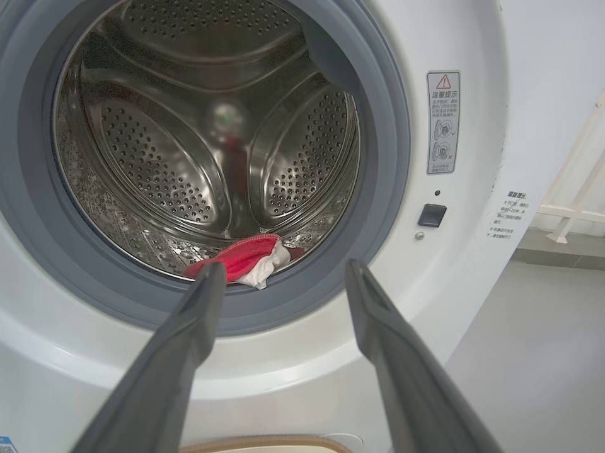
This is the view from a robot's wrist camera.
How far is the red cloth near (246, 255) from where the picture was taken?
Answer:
I'd say 0.395m.
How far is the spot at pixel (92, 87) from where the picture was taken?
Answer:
I'd say 0.518m.
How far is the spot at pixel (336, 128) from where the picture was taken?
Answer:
I'd say 0.602m.
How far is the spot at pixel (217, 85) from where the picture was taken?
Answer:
I'd say 0.538m.
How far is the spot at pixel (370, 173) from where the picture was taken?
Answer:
I'd say 0.287m.
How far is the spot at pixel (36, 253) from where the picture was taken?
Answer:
I'd say 0.249m.
